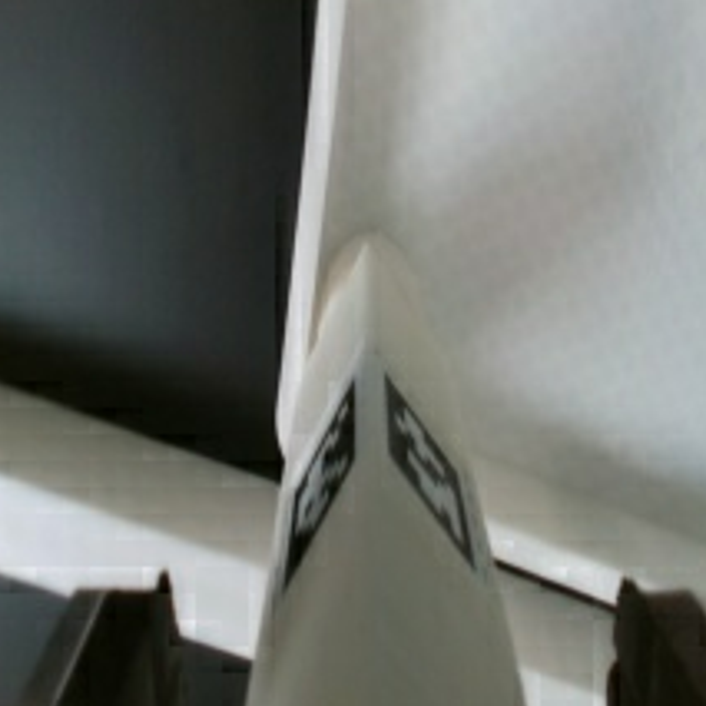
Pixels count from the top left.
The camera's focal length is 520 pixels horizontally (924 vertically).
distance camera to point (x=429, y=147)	6.4 in.
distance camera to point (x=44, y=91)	6.4 in.
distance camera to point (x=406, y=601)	2.8 in.
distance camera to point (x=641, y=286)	6.8 in.
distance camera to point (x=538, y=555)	7.0 in.
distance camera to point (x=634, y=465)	7.3 in.
